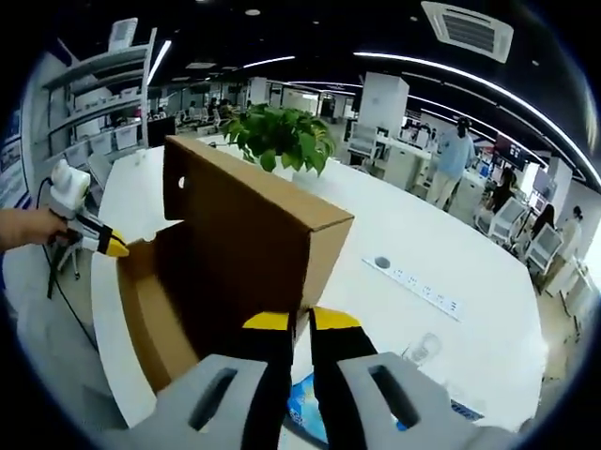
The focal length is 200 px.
Is the point at (261, 378) or is the big white table @ (451, 253) the farther one from the camera? Answer in a sentence. Answer: Comparing the big white table @ (451, 253) and the point at (261, 378), the more distant object is the big white table @ (451, 253).
What's the depth of the point at (159, 95) in this frame? Tell me briefly. Answer: The point at (159, 95) sits 4115 mm from the camera.
Is the gap between the camera and the point at (454, 229) smaller than 1000 mm? Answer: yes
i need the depth for the point at (355, 232)
Answer in a sentence. Answer: Relative to the camera, the point at (355, 232) sits at a depth of 521 mm.
Which one is closer up, the point at (315, 97) or the point at (421, 288)? Answer in a sentence. Answer: Between the point at (315, 97) and the point at (421, 288), the one more in the foreground is the point at (421, 288).
